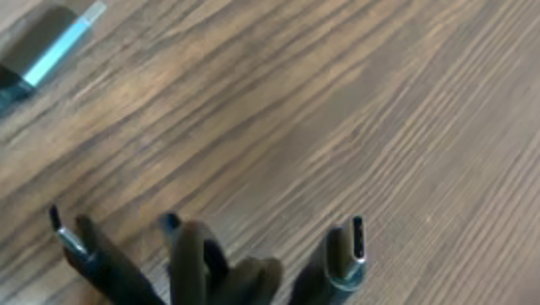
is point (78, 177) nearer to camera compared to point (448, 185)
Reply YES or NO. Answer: YES
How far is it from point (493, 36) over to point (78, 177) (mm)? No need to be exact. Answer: Around 216 mm
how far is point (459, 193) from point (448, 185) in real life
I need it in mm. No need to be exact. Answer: Around 13 mm
